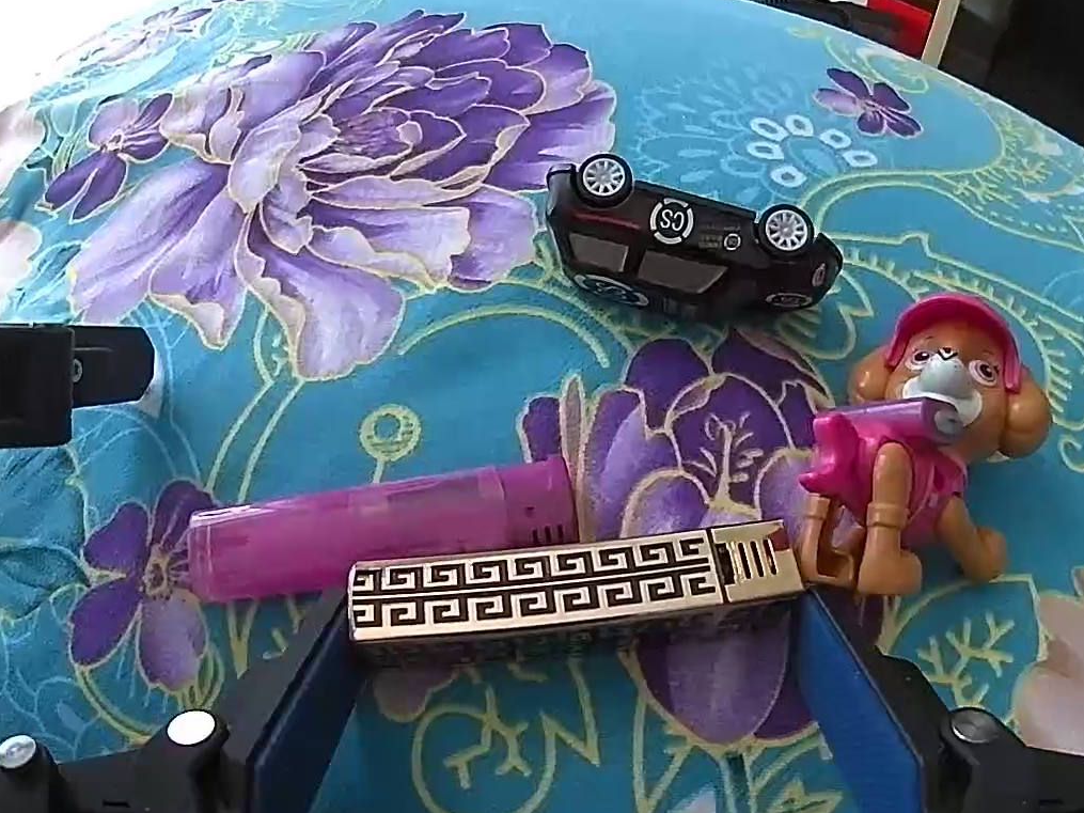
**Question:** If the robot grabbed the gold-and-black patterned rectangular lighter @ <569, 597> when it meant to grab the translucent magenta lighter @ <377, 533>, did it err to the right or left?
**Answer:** right

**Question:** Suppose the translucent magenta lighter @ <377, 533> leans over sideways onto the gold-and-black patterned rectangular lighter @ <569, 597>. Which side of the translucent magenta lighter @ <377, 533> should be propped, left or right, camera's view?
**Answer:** right

